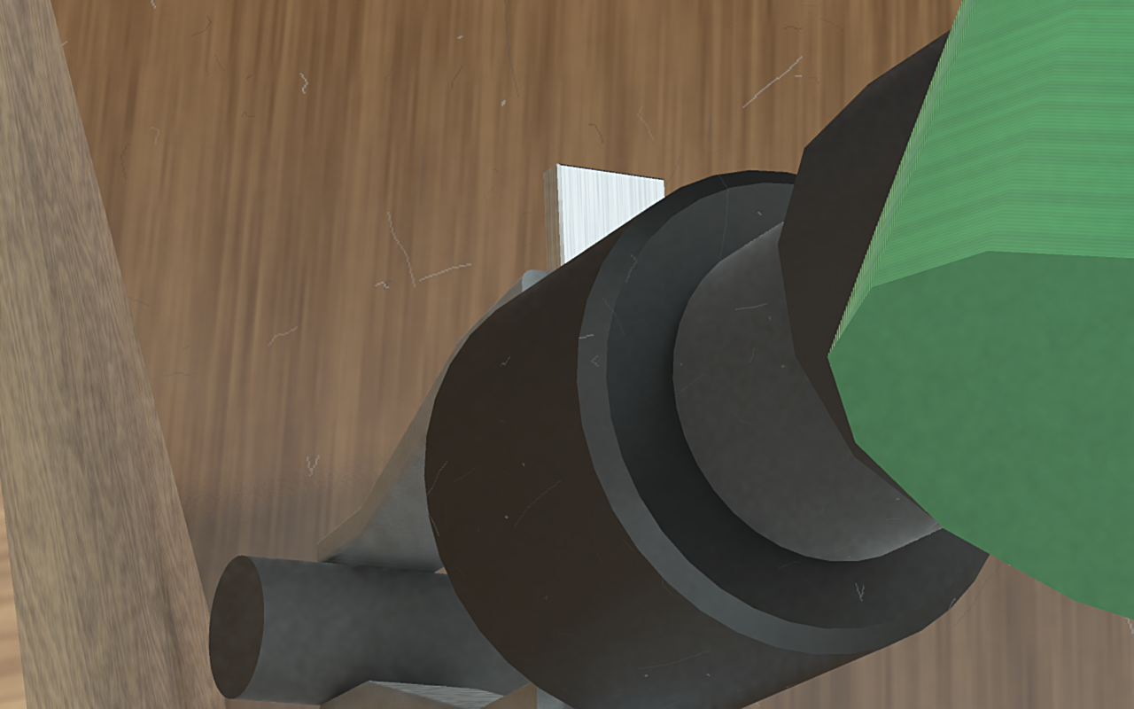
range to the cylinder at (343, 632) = 71 centimetres
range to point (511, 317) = 61 centimetres
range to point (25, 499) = 45 centimetres
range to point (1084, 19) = 45 centimetres
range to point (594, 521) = 58 centimetres
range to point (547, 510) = 59 centimetres
